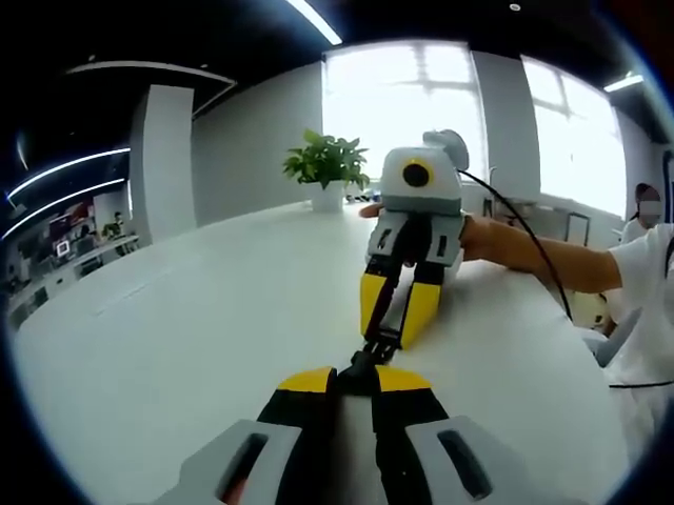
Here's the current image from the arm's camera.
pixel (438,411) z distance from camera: 6 cm
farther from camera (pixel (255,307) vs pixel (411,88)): pixel (411,88)
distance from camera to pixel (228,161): 237 cm
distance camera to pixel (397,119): 189 cm
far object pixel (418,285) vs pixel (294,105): pixel (294,105)
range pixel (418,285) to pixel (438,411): 11 cm
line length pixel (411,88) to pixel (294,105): 128 cm
